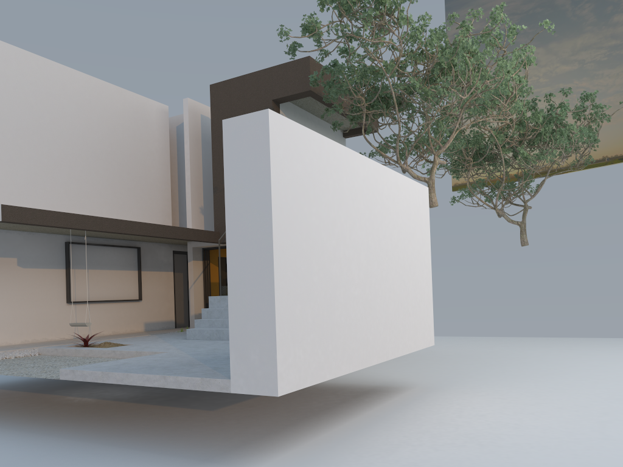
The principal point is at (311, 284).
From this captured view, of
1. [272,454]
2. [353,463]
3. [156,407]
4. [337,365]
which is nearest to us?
[353,463]

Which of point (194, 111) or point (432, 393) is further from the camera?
point (194, 111)

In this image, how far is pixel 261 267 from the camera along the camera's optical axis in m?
4.44

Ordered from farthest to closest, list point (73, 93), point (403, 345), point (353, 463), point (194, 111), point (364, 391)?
point (194, 111)
point (73, 93)
point (364, 391)
point (403, 345)
point (353, 463)

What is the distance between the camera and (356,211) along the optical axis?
19.1 feet

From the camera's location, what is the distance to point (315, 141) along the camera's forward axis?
5.07 meters

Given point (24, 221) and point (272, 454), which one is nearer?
point (272, 454)

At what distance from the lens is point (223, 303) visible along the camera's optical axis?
9577 millimetres

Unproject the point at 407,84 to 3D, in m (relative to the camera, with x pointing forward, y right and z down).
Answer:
(9.43, 1.69, -3.51)

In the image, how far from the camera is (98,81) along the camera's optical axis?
1213 centimetres

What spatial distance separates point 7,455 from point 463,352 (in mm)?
9516

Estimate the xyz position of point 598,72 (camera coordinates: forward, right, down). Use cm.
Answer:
(1849, 987, -729)

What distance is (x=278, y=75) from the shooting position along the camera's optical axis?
11.7 m

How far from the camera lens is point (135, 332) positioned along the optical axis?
41.4ft

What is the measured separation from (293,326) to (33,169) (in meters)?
8.55

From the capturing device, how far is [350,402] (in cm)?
715

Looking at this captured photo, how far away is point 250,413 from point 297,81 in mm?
7660

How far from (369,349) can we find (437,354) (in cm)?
667

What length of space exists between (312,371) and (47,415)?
4194 millimetres

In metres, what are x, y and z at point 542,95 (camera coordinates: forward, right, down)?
(19.86, 8.56, -6.97)

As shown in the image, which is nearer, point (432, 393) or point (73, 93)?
point (432, 393)

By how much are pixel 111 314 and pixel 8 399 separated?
4088mm

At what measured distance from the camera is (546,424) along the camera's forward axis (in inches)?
223
